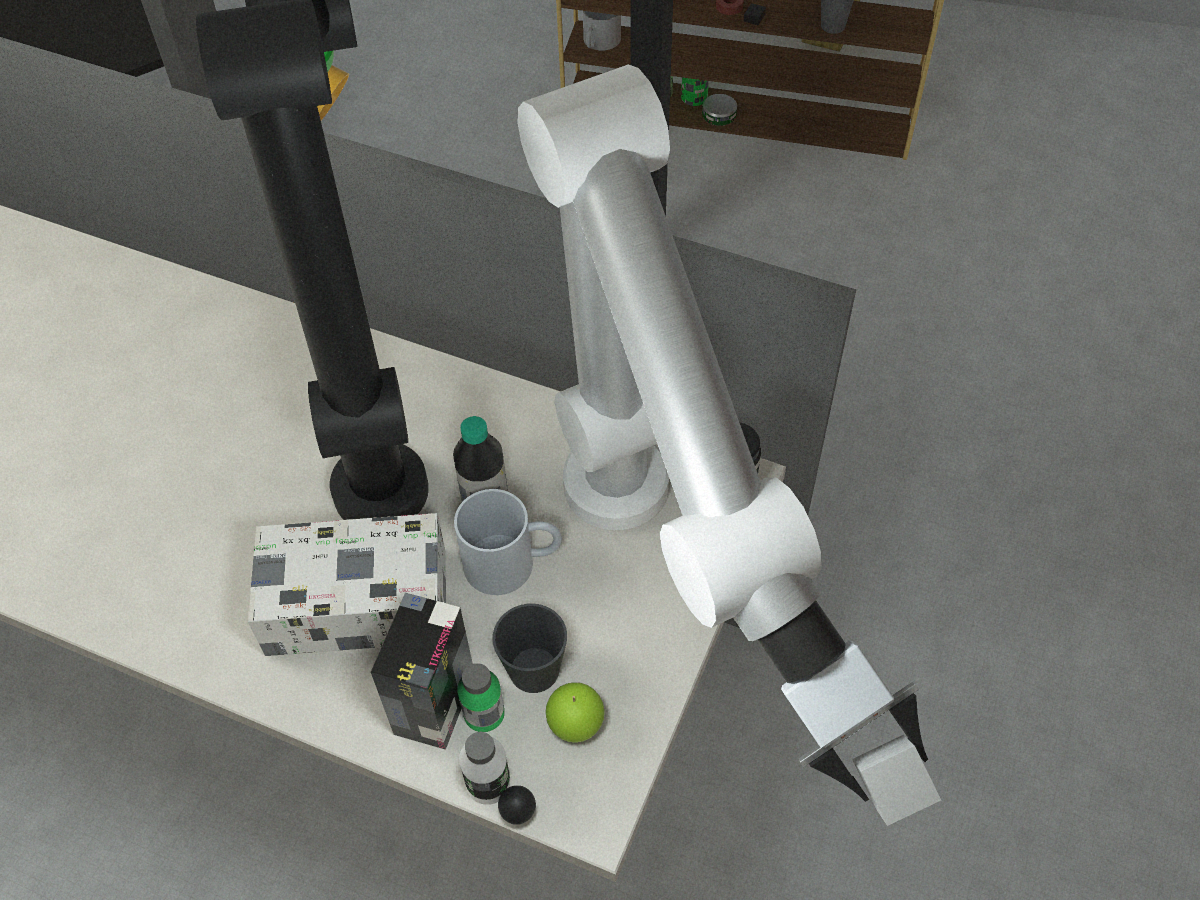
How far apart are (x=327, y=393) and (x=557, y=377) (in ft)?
2.173

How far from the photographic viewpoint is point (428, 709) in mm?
1350

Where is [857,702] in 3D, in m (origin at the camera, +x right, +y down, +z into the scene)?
(0.223, 0.219, 1.136)

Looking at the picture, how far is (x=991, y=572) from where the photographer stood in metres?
2.503

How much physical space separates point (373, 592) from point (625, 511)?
0.315 meters

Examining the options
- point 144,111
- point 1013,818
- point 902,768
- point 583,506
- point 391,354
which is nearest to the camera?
point 902,768

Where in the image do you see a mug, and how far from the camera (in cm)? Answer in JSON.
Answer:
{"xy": [495, 529], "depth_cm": 157.4}

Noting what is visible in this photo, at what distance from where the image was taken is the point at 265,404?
1.709m

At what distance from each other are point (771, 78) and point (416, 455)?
182.8 centimetres

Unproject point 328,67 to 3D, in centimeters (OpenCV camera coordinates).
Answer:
(-30.6, -43.1, 147.9)

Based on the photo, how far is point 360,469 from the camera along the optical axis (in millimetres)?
1524

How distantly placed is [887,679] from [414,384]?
3.696ft

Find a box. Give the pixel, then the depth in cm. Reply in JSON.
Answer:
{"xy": [422, 670], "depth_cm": 131.2}

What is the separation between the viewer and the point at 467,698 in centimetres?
138.9

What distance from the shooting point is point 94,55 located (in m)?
2.711

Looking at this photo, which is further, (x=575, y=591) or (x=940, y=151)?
(x=940, y=151)

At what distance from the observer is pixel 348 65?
338.8 cm

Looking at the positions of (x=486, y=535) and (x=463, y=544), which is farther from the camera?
(x=486, y=535)

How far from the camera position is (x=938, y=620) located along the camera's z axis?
8.026 feet
